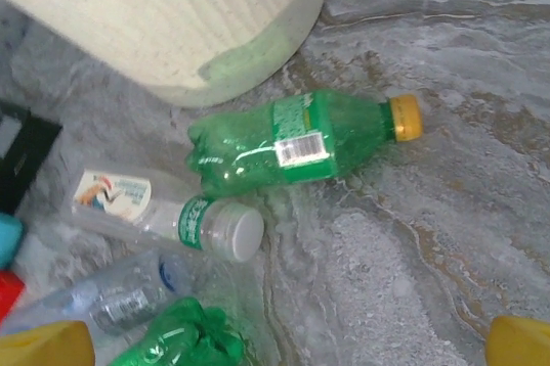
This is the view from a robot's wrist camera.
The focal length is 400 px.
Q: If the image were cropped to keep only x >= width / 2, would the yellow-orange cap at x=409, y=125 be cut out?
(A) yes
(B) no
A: B
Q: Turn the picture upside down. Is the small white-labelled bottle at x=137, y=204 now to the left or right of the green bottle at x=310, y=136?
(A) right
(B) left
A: A
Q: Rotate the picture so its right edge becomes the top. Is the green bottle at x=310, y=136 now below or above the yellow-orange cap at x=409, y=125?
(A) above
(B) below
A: B
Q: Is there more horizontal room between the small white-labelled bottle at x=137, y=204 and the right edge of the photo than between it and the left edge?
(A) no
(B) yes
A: B
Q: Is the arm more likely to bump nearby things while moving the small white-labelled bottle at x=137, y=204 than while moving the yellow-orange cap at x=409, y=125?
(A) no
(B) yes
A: B
